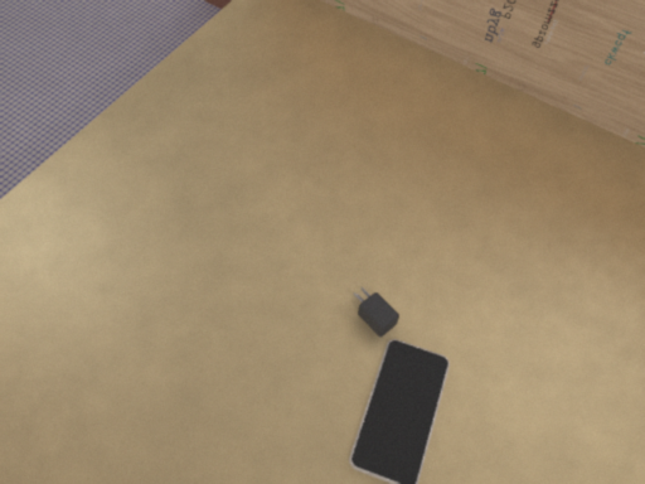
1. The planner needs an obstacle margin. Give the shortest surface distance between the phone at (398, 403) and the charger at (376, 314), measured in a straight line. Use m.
approximately 0.011 metres
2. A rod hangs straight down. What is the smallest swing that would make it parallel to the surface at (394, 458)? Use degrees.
approximately 90 degrees
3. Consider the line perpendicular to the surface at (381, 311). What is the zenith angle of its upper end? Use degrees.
approximately 1 degree
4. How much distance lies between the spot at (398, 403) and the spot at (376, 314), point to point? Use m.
approximately 0.105 metres
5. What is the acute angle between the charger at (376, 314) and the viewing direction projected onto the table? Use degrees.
approximately 44 degrees
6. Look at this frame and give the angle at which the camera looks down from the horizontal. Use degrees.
approximately 58 degrees
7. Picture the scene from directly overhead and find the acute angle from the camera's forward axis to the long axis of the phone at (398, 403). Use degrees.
approximately 17 degrees
